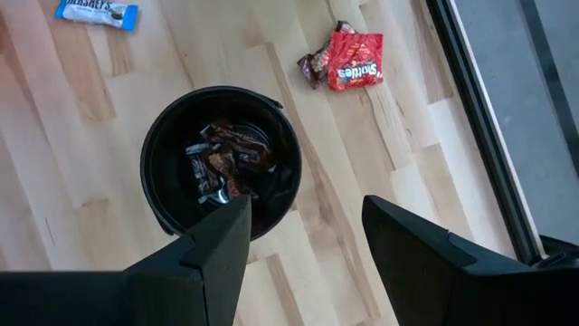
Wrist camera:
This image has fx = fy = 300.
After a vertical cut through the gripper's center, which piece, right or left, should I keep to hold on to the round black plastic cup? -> Left.
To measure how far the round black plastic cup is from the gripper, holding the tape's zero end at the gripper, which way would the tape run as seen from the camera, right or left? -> Left.
